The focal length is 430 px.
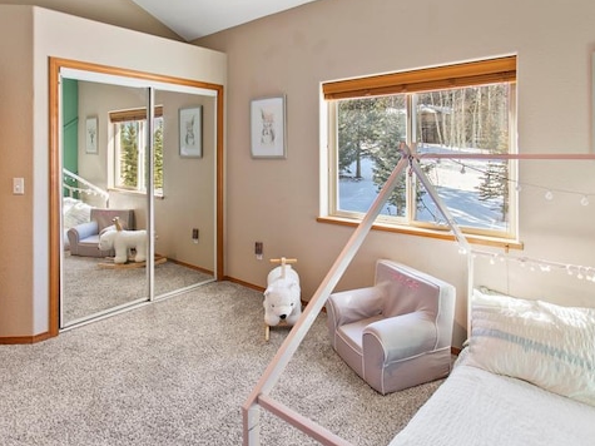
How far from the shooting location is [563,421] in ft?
5.69

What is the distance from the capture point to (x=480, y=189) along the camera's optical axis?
2.91 m

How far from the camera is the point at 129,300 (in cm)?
379

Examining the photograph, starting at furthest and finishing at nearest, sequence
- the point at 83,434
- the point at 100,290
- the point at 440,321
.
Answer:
the point at 100,290
the point at 440,321
the point at 83,434

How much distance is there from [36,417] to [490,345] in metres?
2.31

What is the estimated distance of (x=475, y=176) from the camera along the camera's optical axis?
9.62 feet

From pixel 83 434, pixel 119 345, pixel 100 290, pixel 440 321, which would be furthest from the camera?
pixel 100 290

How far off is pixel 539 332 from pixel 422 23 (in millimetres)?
2118

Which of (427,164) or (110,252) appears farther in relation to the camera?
(110,252)

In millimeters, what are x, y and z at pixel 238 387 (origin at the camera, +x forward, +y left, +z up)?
(2492, 344, -956)

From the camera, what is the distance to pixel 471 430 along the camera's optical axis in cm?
168

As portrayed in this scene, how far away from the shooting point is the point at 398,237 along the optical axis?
126 inches

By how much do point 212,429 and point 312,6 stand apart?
10.7ft

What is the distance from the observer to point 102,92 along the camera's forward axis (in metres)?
3.44

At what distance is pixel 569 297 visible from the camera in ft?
8.09

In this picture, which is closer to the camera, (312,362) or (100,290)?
(312,362)

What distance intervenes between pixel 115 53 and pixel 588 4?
3.25m

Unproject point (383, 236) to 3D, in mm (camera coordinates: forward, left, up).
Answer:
(3287, -662, -99)

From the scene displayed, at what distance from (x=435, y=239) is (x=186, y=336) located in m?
1.94

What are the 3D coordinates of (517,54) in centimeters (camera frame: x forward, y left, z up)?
(254, -131, 101)

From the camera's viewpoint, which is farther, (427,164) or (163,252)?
(163,252)

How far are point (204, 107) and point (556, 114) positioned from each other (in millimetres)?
3093

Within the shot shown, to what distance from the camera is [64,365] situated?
2.71 meters
